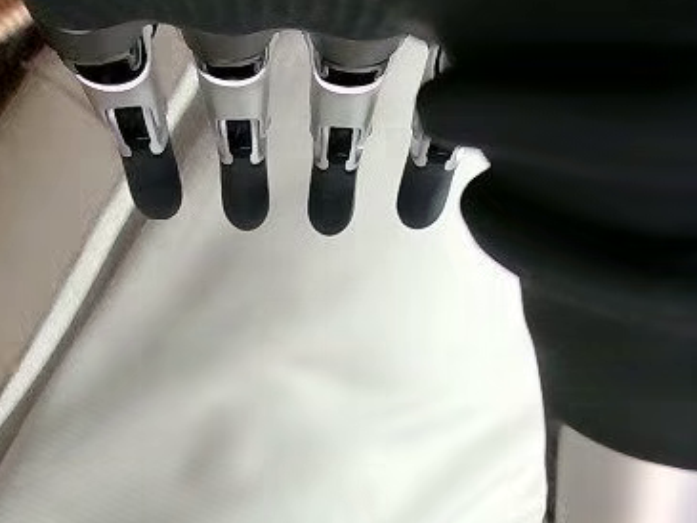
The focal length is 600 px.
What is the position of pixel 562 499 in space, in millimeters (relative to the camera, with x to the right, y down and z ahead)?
(29, 32, 81)

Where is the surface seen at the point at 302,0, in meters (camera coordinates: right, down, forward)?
(-0.006, -0.029, 0.072)

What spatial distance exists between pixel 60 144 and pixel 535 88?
0.396 metres

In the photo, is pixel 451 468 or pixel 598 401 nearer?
pixel 598 401

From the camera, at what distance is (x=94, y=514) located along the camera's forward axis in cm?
29.0

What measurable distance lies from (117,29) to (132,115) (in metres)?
0.034

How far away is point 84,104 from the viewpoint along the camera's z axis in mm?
406

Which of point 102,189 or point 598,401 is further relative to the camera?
point 102,189

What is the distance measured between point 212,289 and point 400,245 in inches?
4.93

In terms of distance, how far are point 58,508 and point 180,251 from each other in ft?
0.561

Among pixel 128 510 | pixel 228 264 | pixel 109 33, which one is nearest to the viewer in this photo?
pixel 109 33

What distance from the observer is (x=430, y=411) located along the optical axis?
15.63 inches

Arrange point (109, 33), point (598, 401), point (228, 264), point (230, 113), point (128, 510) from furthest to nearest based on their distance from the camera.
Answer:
point (228, 264) > point (128, 510) > point (230, 113) > point (109, 33) > point (598, 401)

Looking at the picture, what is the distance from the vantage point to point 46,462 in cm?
31.0

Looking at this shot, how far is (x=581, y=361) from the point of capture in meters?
0.067

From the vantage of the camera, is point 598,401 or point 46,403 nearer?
point 598,401

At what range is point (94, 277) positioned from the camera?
14.92 inches

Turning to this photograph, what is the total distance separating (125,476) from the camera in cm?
30.0

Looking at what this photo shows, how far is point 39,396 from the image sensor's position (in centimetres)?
34.1

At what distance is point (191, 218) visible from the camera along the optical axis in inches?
15.34

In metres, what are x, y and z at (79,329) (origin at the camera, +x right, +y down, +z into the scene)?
(-0.173, 0.042, 0.362)

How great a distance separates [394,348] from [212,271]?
12.5cm
